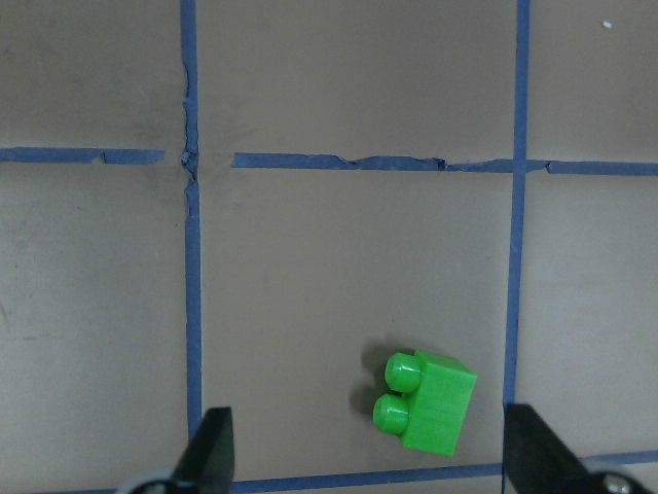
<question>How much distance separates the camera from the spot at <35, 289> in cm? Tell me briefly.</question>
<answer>The camera is separated from the spot at <35, 289> by 32.5 cm.</answer>
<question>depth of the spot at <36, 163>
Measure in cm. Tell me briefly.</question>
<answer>The spot at <36, 163> lies at roughly 31.6 cm from the camera.</answer>
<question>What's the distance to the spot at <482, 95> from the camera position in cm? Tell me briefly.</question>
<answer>The camera sees the spot at <482, 95> at a depth of 34.9 cm.</answer>
